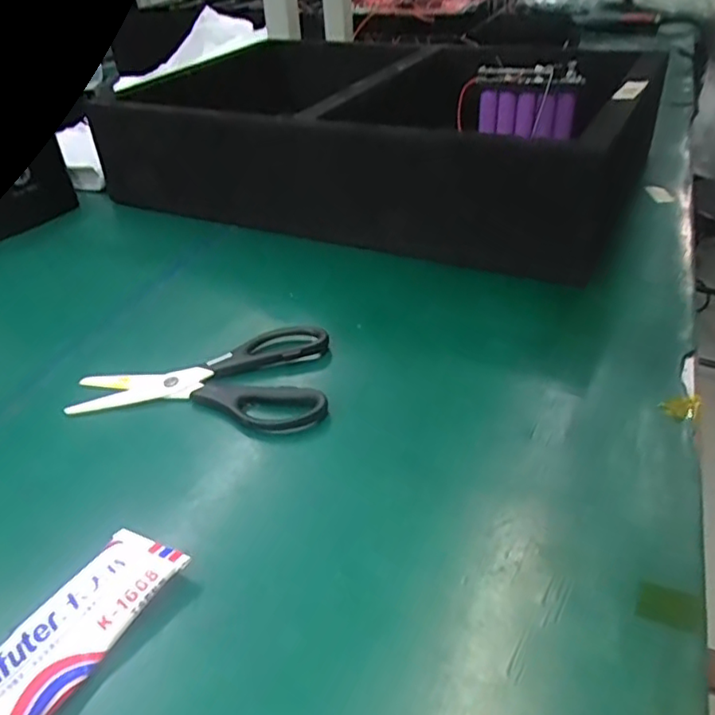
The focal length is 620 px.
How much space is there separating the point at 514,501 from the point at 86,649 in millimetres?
228

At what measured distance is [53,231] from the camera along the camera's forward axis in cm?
71.6

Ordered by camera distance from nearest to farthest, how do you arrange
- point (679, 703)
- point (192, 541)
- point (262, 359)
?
point (679, 703) < point (192, 541) < point (262, 359)

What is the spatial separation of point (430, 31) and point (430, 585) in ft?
3.245

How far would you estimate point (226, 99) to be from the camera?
796 mm

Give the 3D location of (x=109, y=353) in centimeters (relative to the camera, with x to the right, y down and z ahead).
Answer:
(-19.7, -0.3, 49.7)

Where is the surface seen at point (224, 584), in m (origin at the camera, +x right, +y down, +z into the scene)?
(-0.069, 0.117, 0.324)

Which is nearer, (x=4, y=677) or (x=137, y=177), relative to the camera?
(x=4, y=677)

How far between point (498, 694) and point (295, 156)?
0.470 m

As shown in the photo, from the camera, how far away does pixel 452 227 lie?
548mm

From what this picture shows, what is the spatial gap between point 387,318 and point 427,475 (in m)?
0.172

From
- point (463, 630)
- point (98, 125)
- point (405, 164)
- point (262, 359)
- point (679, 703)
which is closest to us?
point (679, 703)

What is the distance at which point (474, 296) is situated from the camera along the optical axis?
52.8 cm

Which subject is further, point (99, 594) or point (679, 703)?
point (99, 594)

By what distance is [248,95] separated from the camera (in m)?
0.790

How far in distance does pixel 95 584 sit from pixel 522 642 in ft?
0.668

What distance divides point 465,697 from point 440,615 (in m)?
0.039

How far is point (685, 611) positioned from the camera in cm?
28.9

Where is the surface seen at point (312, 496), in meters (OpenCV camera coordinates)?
(-0.027, 0.082, 0.369)

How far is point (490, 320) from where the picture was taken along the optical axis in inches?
19.69

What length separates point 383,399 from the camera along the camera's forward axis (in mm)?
440

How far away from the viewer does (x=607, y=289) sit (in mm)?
521

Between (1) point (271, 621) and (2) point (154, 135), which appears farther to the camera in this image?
(2) point (154, 135)
